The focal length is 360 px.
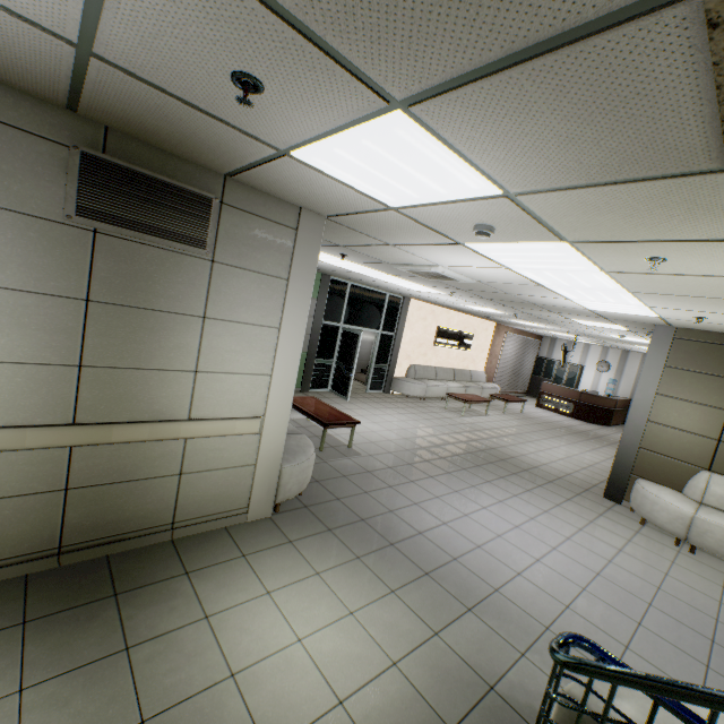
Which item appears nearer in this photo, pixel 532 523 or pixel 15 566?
pixel 15 566

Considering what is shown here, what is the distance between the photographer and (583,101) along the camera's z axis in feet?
4.21

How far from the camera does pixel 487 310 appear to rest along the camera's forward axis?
10664 mm

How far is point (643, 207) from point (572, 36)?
135 cm

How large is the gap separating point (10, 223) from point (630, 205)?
3707 millimetres

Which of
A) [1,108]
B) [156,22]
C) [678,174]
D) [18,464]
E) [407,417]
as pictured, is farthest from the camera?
[407,417]

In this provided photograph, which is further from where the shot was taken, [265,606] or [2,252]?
[265,606]

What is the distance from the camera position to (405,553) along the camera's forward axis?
3.90m

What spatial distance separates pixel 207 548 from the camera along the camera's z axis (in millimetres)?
3381

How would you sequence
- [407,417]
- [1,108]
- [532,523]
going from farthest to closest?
[407,417], [532,523], [1,108]

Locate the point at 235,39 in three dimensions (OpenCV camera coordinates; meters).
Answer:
(-0.46, -1.19, 1.33)

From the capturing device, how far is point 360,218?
3.45m

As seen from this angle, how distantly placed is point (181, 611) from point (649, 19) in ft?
12.6

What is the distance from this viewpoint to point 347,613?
2.97 metres

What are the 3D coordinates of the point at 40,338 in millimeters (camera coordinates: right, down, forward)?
(-2212, -159, 2488)

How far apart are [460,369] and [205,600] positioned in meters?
13.1

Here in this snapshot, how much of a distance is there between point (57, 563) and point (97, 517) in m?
0.40

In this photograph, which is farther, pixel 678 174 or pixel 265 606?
pixel 265 606

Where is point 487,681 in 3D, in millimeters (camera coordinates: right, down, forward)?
(906, 2317, 2625)

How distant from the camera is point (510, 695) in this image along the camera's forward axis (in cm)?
256

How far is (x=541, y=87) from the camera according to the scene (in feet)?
4.13

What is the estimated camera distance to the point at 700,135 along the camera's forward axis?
4.37 ft

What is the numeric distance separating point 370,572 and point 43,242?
3739 millimetres
